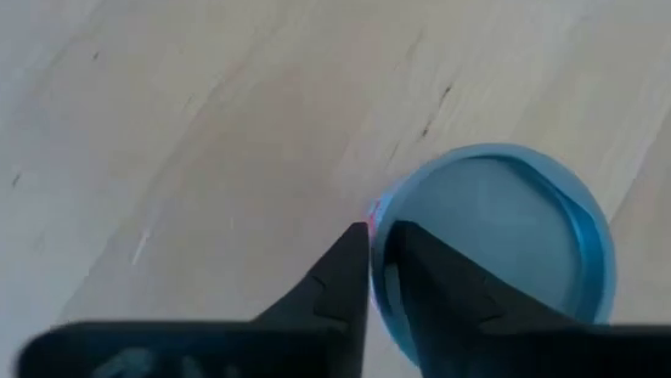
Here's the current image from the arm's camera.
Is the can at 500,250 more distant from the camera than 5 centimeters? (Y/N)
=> Y.
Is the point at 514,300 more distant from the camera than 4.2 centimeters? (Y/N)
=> Y.
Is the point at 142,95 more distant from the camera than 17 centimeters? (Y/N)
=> N.
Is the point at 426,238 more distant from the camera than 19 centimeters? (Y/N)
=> N.
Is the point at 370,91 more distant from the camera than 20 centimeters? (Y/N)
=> N.
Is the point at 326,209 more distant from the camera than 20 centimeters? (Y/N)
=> N.
